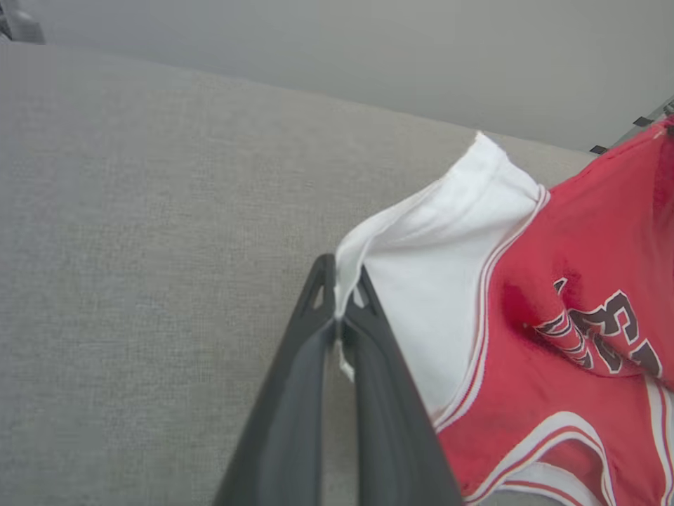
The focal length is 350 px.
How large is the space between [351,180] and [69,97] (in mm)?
261

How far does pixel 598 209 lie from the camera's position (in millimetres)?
272

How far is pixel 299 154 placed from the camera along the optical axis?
324 mm

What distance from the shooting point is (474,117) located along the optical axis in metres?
0.706

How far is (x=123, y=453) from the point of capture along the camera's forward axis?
0.185 metres

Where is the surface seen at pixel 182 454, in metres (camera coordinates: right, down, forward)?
(-0.088, 0.115, 0.194)

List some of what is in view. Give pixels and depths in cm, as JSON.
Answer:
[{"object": "garment", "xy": [579, 282], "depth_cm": 27.7}]

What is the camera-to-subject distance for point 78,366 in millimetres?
193

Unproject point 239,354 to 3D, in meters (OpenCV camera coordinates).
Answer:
(-0.064, 0.066, 0.224)

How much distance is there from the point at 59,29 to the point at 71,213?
525mm

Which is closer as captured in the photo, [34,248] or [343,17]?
[34,248]

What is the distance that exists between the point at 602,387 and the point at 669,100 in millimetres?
716

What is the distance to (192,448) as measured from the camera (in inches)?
7.75

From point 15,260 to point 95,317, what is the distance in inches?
2.57

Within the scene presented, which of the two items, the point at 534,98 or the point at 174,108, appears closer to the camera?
the point at 174,108

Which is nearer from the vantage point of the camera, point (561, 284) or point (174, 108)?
point (561, 284)

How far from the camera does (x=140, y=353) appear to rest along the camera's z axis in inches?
8.12

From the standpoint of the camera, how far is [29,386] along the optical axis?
18.2 centimetres
